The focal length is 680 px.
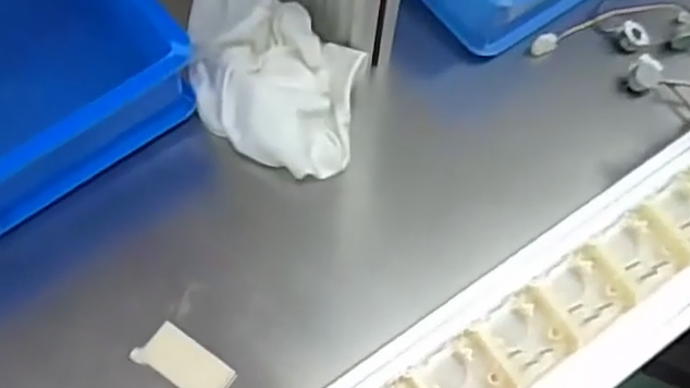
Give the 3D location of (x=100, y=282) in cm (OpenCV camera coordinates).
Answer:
(-21.8, 7.9, 59.8)

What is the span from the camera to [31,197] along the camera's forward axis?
582mm

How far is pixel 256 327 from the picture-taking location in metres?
0.615

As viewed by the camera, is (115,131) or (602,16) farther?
(602,16)

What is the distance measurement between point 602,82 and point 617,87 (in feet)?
0.052

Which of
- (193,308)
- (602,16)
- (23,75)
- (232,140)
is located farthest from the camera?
(23,75)

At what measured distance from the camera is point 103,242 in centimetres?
60.3

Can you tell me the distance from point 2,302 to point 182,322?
166 millimetres

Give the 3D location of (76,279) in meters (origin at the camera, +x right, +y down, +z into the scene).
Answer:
(-0.239, 0.076, 0.597)

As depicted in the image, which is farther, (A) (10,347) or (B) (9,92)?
(B) (9,92)

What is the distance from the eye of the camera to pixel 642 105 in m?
0.697

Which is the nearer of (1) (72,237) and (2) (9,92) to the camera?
(1) (72,237)

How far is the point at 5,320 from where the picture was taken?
0.588m

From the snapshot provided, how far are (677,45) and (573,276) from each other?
0.375 metres

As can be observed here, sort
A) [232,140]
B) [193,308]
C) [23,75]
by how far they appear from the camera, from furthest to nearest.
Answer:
[23,75] > [232,140] > [193,308]

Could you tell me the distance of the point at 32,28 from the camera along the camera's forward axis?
1098 mm

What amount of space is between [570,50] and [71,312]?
0.552m

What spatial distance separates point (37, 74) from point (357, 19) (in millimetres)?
747

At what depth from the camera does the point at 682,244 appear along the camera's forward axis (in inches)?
18.17

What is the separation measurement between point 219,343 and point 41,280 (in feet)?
0.554

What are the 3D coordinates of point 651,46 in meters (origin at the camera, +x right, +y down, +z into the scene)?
(0.313, -0.150, 0.722)

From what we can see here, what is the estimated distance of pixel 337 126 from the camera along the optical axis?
0.642 metres

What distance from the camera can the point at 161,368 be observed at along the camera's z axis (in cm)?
53.7
